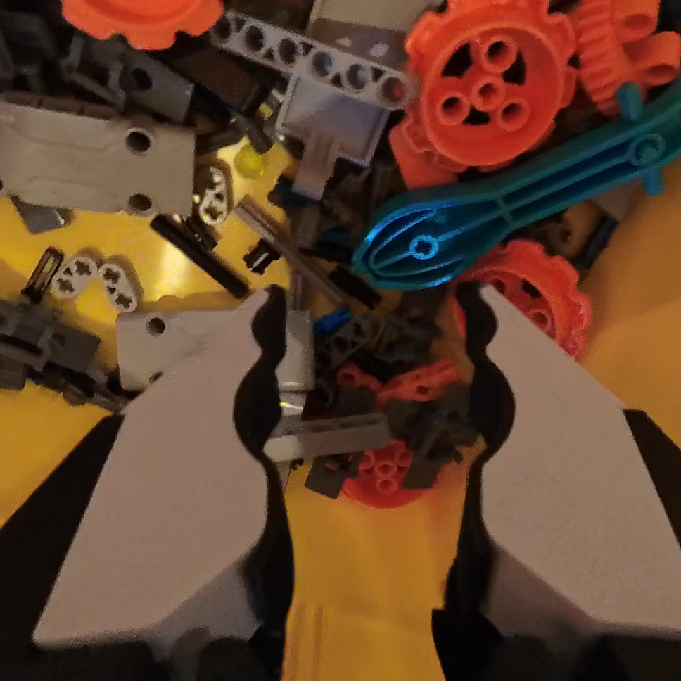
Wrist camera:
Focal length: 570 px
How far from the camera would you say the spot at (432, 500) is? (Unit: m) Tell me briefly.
Looking through the camera, the spot at (432, 500) is about 0.198 m away.
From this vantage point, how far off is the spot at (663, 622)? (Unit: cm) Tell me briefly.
Along the camera's viewing axis, the spot at (663, 622) is 6.0 cm out.
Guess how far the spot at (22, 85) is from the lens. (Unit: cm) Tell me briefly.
From where the picture was taken, the spot at (22, 85) is about 13.0 cm away.
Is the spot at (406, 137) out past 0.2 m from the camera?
No
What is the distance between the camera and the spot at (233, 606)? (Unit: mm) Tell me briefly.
The depth of the spot at (233, 606) is 70 mm.
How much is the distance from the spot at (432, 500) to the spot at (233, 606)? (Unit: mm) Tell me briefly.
A string stretched from the spot at (432, 500) to the spot at (233, 606) would measure 138 mm.
